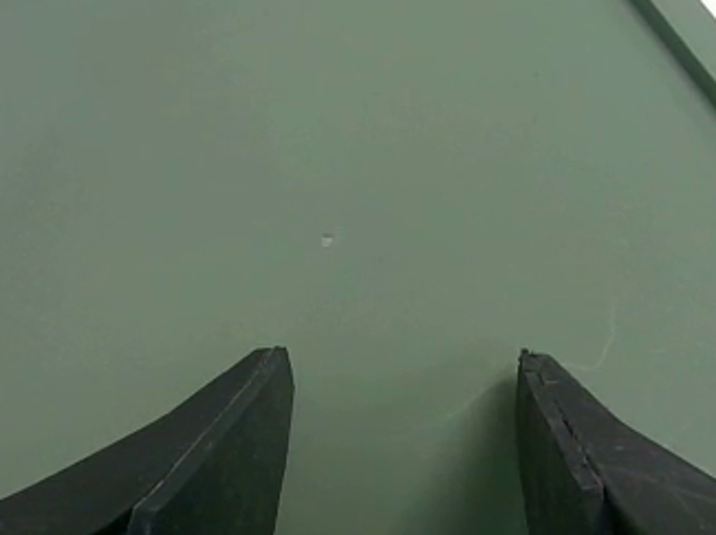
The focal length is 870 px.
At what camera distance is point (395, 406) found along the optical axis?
15.0 centimetres

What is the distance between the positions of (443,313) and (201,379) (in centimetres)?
4.4

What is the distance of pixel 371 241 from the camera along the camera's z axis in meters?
0.16

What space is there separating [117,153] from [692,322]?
11.2 cm

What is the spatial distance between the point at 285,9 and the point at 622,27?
6.8 centimetres

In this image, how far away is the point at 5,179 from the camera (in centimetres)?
16.9

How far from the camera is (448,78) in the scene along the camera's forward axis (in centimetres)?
17.0

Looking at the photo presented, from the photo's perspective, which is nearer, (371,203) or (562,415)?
(562,415)

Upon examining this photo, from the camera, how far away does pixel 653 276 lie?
153 millimetres

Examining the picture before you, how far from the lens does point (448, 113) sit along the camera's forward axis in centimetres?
16.7

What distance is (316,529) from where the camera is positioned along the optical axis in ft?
0.47

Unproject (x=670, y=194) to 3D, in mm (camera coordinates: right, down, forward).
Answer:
(59, -14, 158)

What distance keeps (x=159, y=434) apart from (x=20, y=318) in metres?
0.07

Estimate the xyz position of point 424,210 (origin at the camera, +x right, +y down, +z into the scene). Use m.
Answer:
(0.013, -0.011, 0.161)

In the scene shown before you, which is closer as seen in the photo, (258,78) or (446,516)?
(446,516)

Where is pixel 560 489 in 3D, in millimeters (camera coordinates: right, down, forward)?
(24, 26, 99)

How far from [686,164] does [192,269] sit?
9.5cm

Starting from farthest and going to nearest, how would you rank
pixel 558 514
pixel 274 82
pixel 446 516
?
1. pixel 274 82
2. pixel 446 516
3. pixel 558 514

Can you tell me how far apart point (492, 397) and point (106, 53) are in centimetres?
10.2

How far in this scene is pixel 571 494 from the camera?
0.299 feet

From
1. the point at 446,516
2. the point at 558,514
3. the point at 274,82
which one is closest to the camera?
the point at 558,514

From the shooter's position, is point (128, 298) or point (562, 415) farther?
point (128, 298)

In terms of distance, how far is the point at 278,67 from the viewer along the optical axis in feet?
0.57
